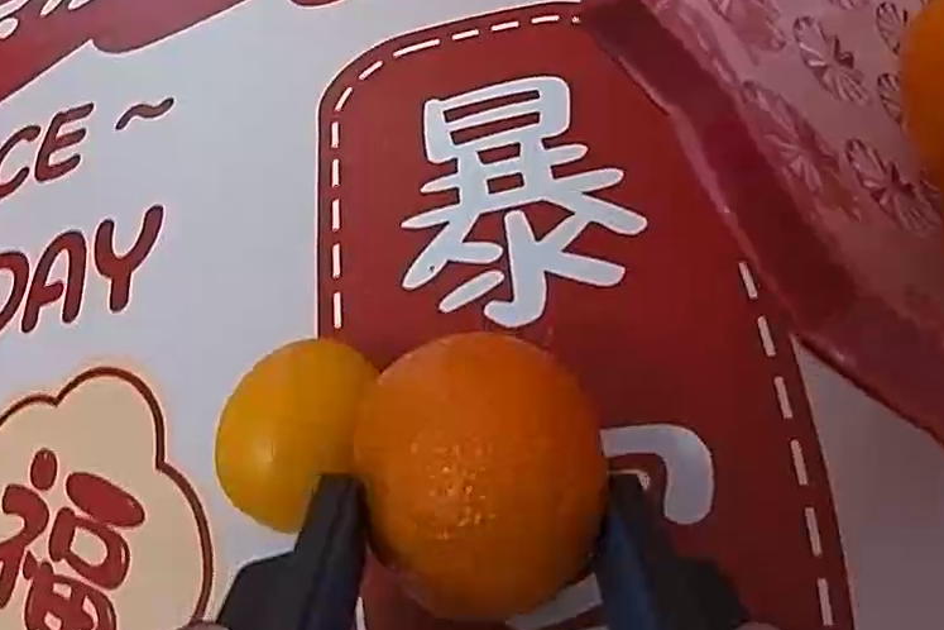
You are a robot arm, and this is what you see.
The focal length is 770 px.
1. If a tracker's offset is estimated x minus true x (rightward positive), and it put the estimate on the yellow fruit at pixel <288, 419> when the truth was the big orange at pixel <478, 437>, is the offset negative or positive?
negative
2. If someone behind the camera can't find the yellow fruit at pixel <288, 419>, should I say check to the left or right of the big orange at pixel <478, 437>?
left
